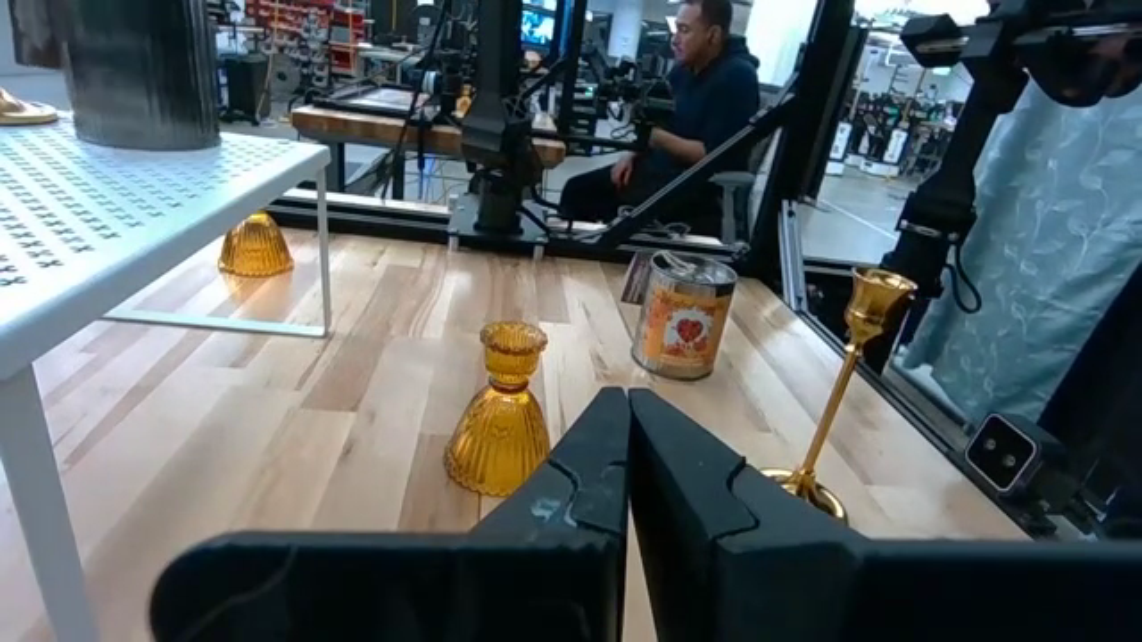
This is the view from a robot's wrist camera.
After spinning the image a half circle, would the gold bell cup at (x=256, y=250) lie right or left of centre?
right
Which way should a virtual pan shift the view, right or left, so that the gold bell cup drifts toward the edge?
right
